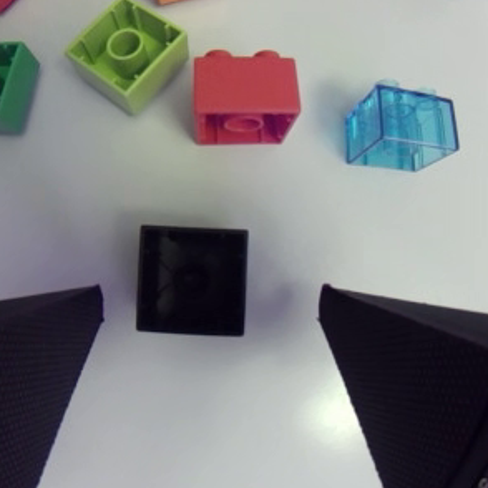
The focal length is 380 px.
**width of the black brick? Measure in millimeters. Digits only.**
31

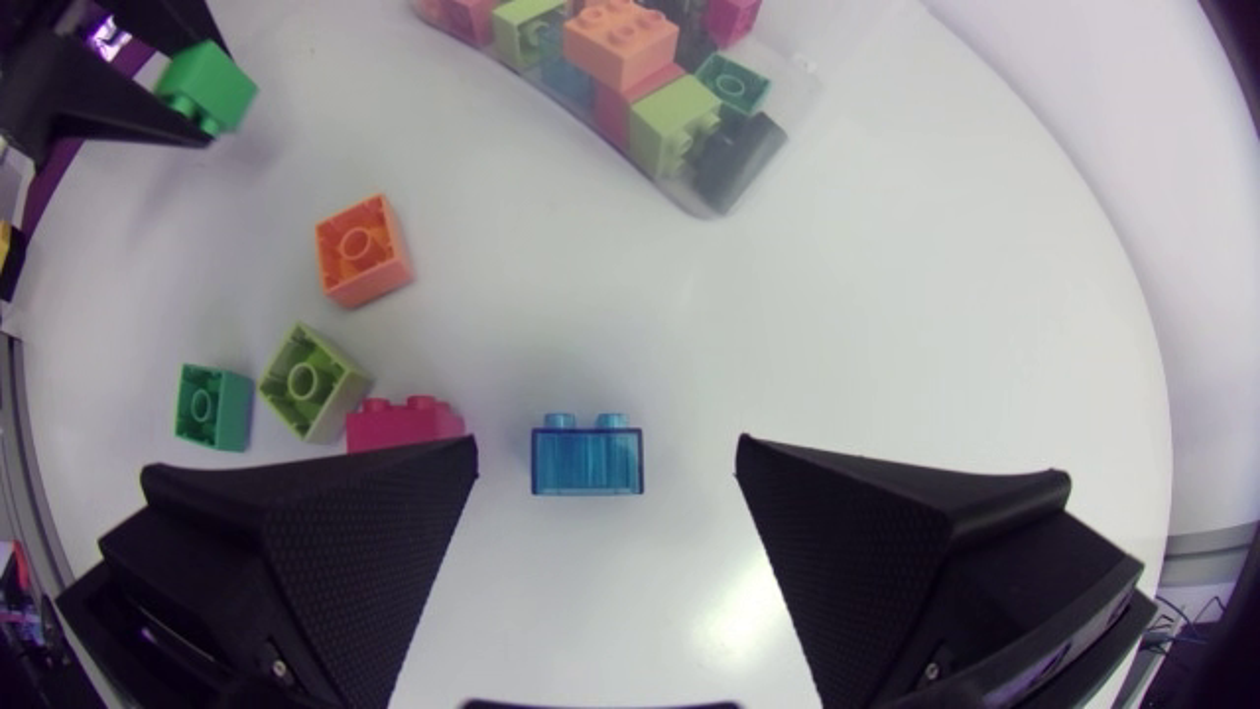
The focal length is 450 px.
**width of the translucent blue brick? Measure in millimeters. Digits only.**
19

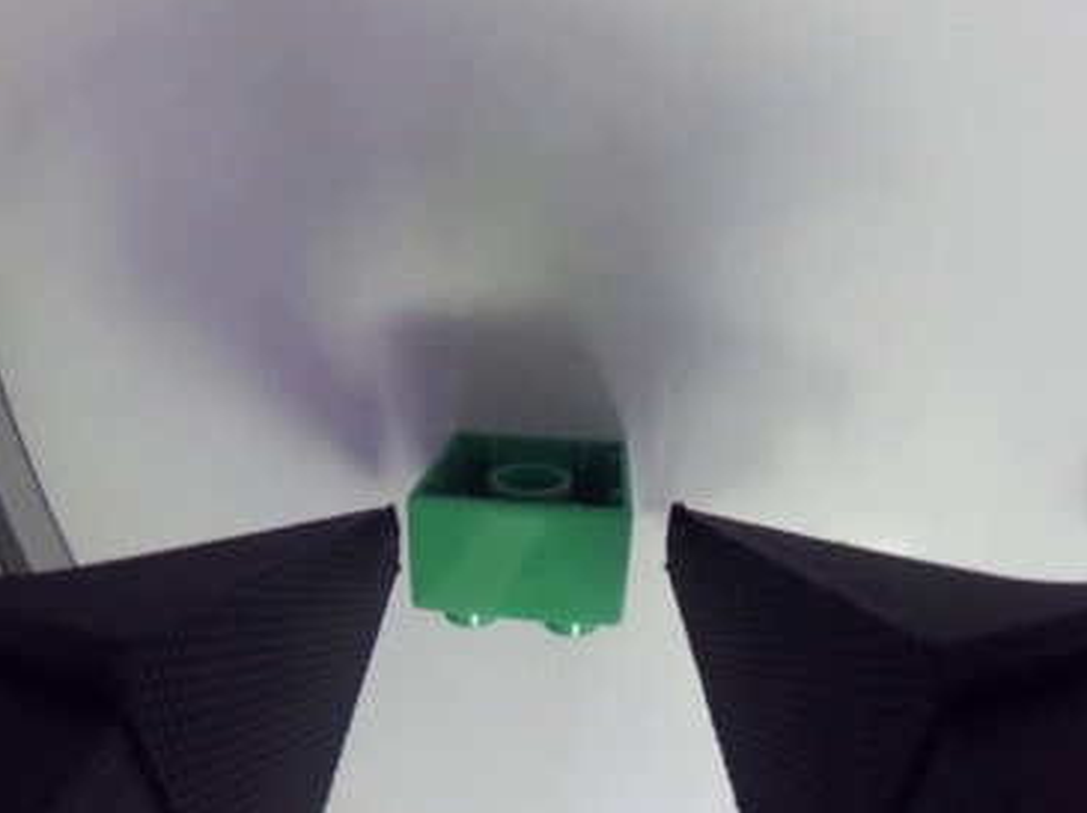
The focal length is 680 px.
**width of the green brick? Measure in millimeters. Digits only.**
31

